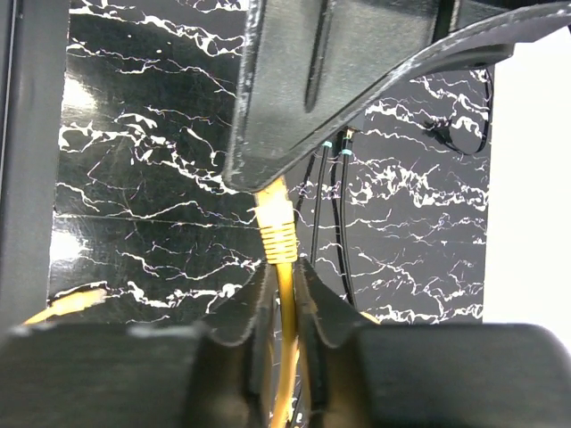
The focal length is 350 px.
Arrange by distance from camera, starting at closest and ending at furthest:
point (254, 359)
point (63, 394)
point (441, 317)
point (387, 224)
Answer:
point (63, 394) → point (254, 359) → point (387, 224) → point (441, 317)

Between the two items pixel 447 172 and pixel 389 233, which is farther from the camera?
pixel 447 172

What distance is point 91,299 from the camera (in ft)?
1.110

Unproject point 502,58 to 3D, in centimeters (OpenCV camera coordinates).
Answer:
(8.7, -6.5, 14.1)

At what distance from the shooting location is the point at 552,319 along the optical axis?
0.574m

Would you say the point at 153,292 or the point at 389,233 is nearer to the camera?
the point at 153,292

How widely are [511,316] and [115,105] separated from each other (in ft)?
2.325

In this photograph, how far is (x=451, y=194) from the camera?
2.025 feet

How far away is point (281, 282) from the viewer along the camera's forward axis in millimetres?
129

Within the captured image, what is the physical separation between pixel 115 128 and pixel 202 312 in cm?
21.6

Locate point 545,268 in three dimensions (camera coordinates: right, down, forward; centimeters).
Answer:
(43.6, 8.7, 58.7)

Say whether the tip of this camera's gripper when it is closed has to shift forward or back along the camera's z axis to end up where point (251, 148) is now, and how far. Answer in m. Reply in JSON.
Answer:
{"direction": "back", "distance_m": 0.035}

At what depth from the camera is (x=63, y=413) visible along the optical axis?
0.029 m

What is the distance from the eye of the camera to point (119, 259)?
1.150 ft

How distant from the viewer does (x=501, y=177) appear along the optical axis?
26.07 inches

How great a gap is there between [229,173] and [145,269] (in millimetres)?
289

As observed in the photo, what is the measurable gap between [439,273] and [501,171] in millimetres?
243

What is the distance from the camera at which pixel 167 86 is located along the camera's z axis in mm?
371

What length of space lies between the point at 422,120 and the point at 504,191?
0.231 metres

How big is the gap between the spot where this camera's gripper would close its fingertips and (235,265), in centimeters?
27.4

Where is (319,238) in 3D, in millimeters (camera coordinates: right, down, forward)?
(42, 28, 474)

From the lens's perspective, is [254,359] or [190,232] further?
[190,232]

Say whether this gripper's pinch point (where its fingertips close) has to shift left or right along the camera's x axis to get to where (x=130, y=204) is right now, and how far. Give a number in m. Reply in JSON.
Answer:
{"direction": "left", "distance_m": 0.160}

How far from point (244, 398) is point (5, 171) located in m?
0.351

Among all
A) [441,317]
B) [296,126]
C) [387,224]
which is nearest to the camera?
[296,126]

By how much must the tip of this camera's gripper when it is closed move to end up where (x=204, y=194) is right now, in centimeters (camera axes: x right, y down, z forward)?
(-9.3, -4.5, 24.5)

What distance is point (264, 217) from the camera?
12.7 cm
